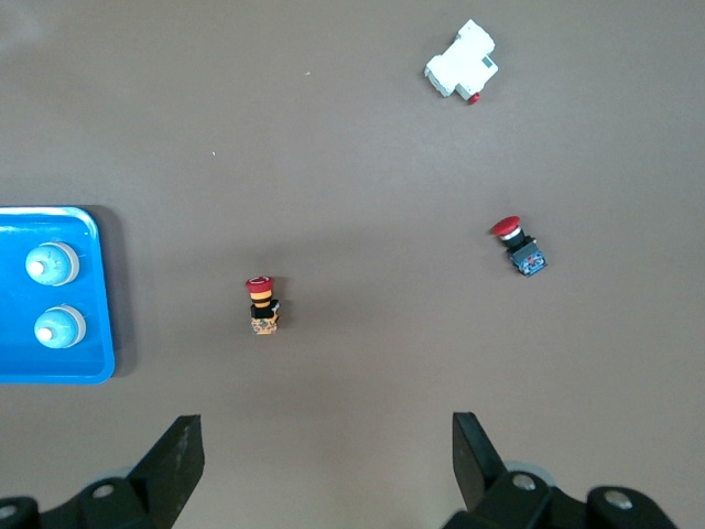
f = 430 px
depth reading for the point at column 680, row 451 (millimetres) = 631
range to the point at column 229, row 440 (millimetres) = 672
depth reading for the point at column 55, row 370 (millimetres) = 649
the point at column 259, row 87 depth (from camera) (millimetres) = 566
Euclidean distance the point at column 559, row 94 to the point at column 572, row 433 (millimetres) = 487
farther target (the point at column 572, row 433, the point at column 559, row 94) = point at column 572, row 433
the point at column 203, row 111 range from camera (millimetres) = 576
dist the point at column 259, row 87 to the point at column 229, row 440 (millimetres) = 530
